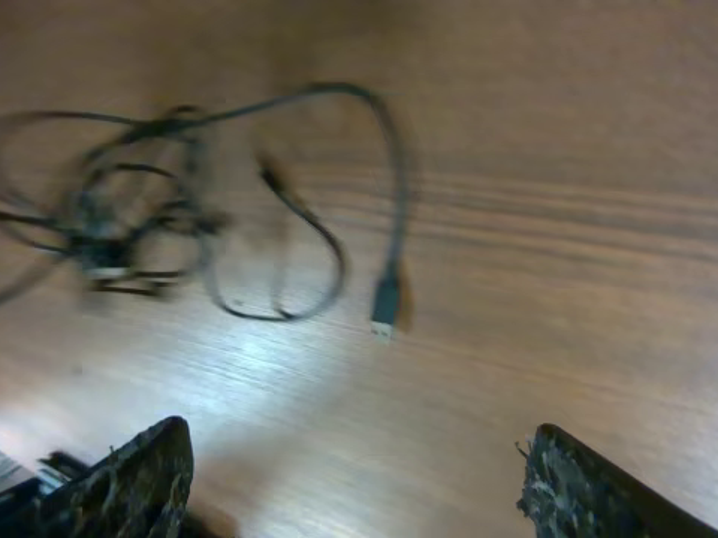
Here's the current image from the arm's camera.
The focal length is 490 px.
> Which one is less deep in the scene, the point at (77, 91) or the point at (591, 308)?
the point at (591, 308)
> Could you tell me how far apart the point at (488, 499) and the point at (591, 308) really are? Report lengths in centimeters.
about 14.2 centimeters
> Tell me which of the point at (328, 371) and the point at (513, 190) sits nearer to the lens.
the point at (513, 190)
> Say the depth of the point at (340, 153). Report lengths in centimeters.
about 30.2 centimeters
